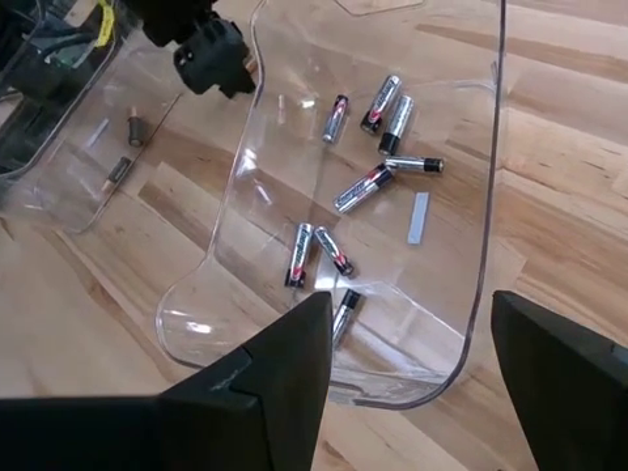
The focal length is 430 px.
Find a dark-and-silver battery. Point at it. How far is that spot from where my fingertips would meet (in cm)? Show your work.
Where the fingertips would meet: at (416, 310), depth ≈ 10.9 cm
Dark-and-silver battery: at (296, 274), depth ≈ 32.4 cm
Ahead = object depth − fingertip depth = 32.4 − 10.9 = 21.5 cm
Right of the fingertips ≈ -7.0 cm
Down from the fingertips ≈ 0.9 cm
Distance = √(ahead² + right² + down²) = √(21.5² + (-7.0)² + 0.9²) = 22.6 cm
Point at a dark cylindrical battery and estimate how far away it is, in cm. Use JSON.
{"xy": [334, 253], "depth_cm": 32.0}
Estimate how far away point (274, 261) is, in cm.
34.7
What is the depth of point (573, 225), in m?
0.274
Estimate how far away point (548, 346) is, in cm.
7.7
